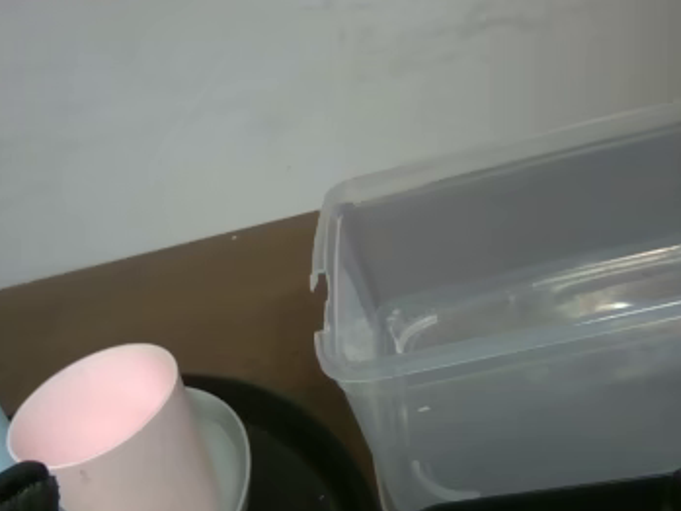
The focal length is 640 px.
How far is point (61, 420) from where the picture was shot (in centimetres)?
28.2

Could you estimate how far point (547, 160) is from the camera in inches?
14.93

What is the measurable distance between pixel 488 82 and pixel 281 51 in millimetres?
192

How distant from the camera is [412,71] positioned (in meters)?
0.58

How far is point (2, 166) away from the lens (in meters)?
0.62

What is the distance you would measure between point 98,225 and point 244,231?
15.1cm

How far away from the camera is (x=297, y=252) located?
1.867 feet

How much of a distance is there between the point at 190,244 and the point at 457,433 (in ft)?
1.45

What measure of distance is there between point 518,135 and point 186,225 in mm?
342

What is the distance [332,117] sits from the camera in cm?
60.0

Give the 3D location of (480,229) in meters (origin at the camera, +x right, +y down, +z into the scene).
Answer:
(0.090, -0.017, 0.402)

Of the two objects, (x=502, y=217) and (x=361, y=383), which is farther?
(x=502, y=217)

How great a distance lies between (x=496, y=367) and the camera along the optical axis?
233 mm

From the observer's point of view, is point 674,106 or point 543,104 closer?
point 674,106

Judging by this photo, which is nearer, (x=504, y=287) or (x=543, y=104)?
(x=504, y=287)

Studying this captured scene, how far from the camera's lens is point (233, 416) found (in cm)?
34.3

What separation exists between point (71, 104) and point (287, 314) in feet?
0.99

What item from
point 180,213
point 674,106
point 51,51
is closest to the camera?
point 674,106

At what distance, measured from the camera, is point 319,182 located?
24.77 inches

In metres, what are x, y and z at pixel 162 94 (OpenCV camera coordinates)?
(-0.163, -0.148, 0.589)

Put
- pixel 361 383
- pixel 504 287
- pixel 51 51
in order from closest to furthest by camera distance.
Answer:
pixel 361 383, pixel 504 287, pixel 51 51

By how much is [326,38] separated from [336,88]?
4.6 cm

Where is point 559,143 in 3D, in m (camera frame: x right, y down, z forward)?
(0.133, -0.068, 0.381)
